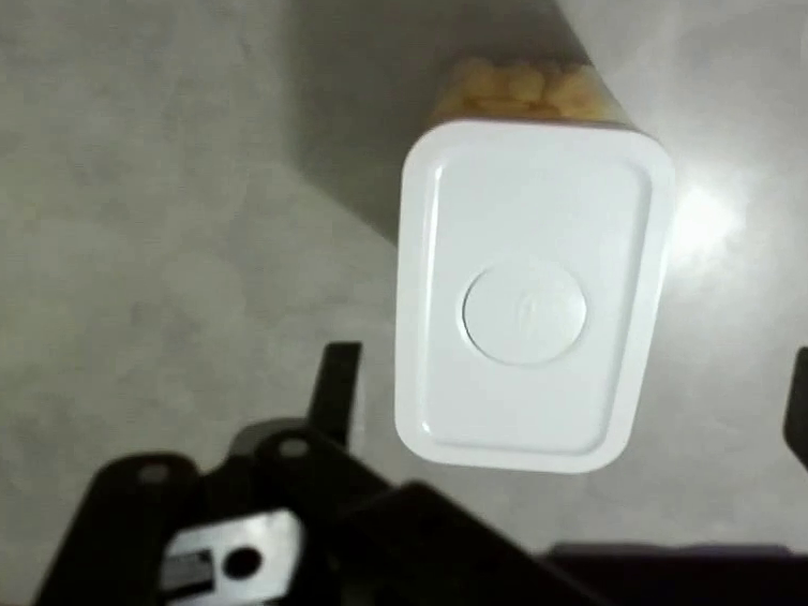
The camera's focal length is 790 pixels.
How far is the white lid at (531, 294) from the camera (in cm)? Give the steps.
True size ≈ 10.5 cm
Edge pixels: (397, 285), (657, 304)
Size in the image = √((657 - 397)² + (304 - 285)²) = 261 px
Depth = focal length × true size / size in the image = 790 × 10.5 / 261 = 31.8 cm
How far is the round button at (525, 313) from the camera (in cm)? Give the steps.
True size ≈ 5.0 cm
Edge pixels: (463, 313), (585, 313)
Size in the image = 585 - 463 = 122 px
Depth = focal length × true size / size in the image = 790 × 5.0 / 122 = 32.4 cm
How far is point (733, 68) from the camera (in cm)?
43.0
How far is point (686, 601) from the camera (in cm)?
8.8
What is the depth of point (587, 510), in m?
0.580
